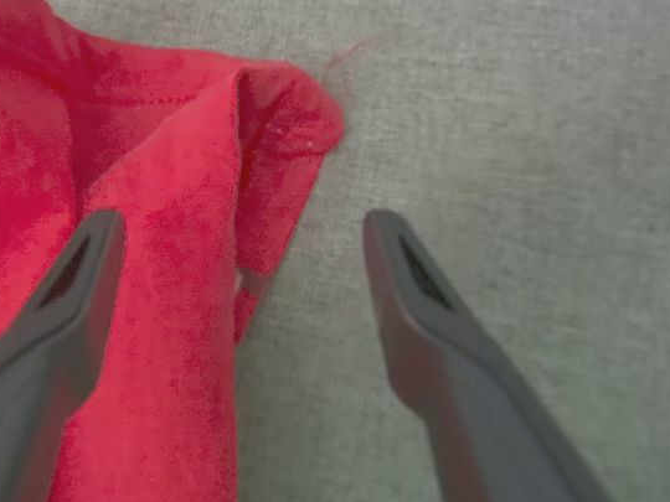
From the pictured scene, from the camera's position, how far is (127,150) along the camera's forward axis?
0.504 feet

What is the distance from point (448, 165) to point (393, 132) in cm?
1.6

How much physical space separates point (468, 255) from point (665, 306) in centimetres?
4.3

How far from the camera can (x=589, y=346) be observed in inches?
5.77

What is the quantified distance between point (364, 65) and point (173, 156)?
59 millimetres

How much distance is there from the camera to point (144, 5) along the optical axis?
167mm

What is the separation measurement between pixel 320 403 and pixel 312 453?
0.011 m

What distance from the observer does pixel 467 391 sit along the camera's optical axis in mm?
80

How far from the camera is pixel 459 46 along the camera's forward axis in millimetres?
161

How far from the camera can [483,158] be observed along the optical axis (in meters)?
0.154

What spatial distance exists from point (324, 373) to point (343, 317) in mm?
14

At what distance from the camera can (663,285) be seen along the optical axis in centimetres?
14.9

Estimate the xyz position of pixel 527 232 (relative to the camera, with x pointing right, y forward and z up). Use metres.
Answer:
(0.044, 0.151, 0.005)

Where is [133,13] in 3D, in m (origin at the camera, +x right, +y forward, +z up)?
(-0.059, 0.166, 0.070)

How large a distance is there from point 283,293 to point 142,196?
4.2 cm

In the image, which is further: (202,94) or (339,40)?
(339,40)

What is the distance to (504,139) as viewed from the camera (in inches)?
6.10

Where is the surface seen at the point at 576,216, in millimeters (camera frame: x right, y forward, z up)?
(56, 151, 9)

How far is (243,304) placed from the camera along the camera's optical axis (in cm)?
14.9
